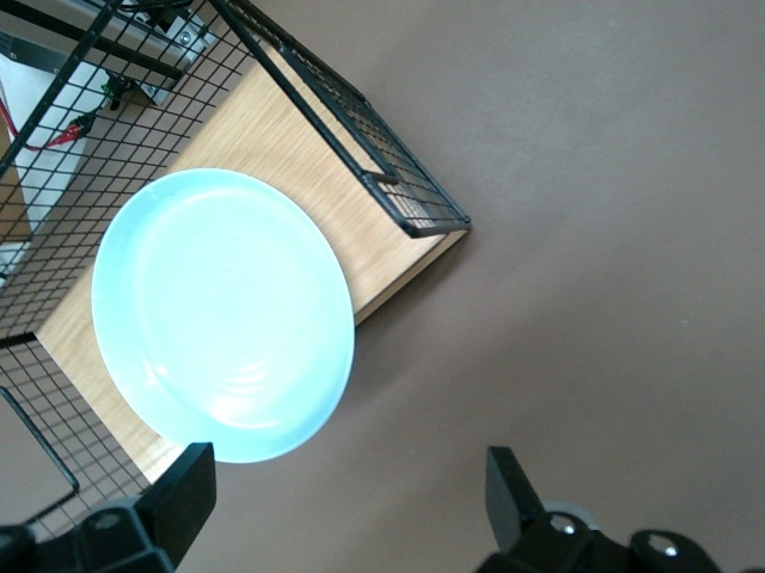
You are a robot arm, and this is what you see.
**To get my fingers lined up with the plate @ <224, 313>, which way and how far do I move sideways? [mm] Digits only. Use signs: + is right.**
-94

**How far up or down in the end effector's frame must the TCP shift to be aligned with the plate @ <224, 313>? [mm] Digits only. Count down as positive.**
-27

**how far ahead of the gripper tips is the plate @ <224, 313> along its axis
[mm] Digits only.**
145

